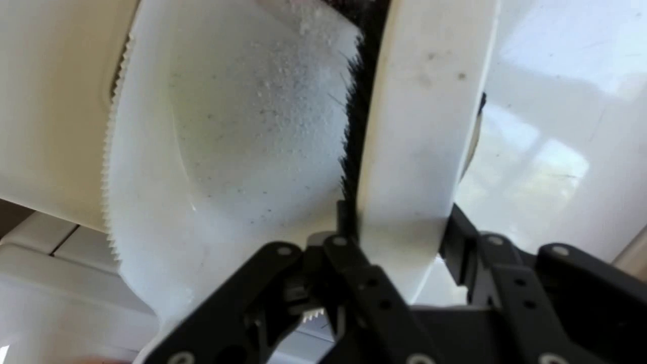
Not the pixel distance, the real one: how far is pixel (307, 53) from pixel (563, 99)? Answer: That's roughly 7.3 in.
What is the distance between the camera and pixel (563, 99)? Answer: I'd say 10.4 in.
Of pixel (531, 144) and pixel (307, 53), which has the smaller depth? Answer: Pixel (307, 53) is in front.
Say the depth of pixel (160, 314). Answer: Approximately 8.5 in.
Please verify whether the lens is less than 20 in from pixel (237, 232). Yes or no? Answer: Yes
